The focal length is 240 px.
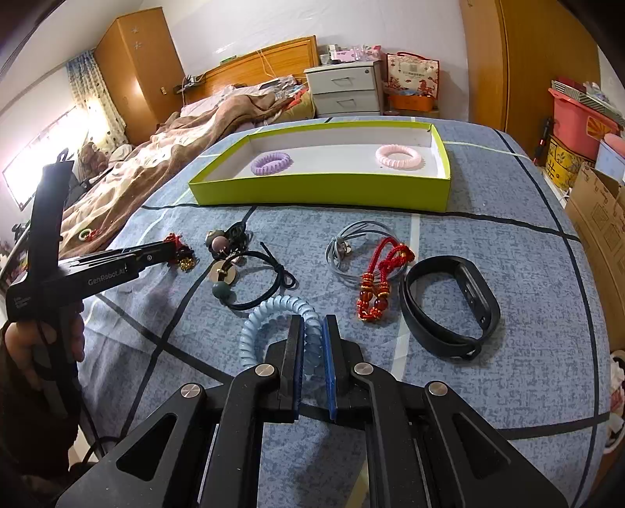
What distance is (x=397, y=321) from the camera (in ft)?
0.424

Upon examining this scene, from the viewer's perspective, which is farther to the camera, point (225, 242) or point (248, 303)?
point (225, 242)

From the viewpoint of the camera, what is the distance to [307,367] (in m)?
0.114

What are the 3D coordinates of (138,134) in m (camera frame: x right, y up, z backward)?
(-1.845, 1.366, -1.799)

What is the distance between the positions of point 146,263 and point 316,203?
0.533 feet

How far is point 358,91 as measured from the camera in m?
1.072

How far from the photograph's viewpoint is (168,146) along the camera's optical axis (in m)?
1.011

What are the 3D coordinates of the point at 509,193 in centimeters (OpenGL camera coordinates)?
(20.1, 7.0, -17.4)

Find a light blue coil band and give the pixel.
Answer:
(270, 324)

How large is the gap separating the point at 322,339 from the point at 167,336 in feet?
0.395

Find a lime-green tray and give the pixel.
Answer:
(324, 192)

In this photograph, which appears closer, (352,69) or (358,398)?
(358,398)

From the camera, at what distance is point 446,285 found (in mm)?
136

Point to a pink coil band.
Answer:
(399, 155)

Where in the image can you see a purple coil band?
(272, 162)

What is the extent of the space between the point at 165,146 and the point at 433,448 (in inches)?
58.56

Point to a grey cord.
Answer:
(344,246)

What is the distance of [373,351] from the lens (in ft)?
0.397

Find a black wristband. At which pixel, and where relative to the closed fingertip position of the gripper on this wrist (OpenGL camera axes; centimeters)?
(449, 305), offset (8.3, 1.1, 0.2)

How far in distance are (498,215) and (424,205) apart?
0.073 m

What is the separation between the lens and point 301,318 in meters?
0.113

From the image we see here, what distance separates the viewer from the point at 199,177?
26.7 cm

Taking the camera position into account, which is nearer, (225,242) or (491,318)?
(491,318)
